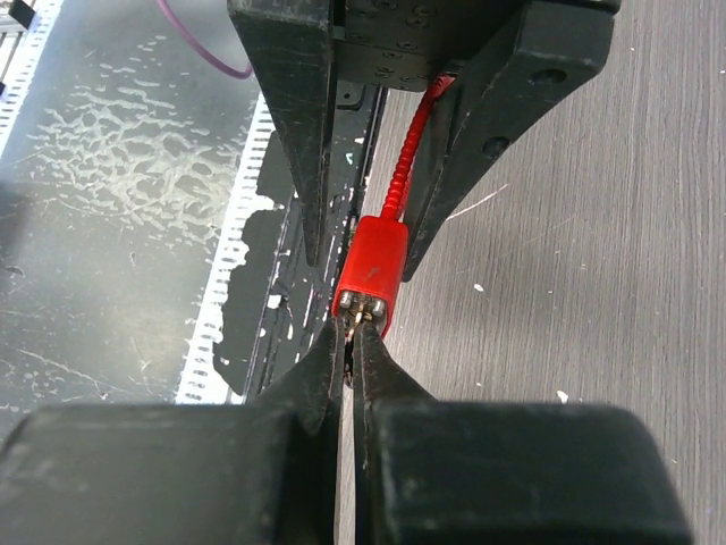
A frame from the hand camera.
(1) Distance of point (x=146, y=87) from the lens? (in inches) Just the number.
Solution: 20.5
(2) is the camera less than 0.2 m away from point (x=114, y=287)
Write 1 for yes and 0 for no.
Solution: 0
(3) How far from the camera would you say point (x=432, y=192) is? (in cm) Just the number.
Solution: 15.1
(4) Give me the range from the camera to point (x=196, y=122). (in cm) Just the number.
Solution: 48.9
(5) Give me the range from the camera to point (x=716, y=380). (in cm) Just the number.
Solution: 31.9
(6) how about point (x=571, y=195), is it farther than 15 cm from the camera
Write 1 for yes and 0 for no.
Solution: 1
